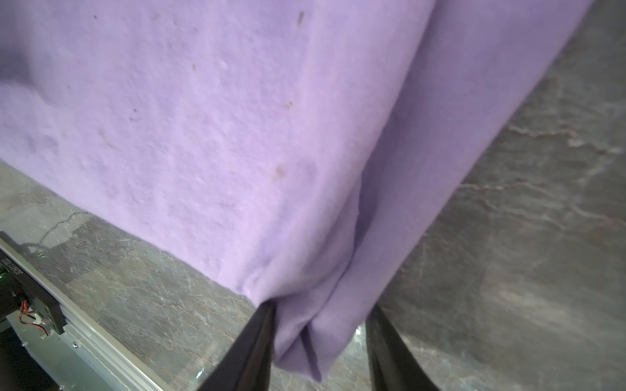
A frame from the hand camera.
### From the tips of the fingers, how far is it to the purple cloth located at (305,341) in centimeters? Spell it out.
One centimetre.

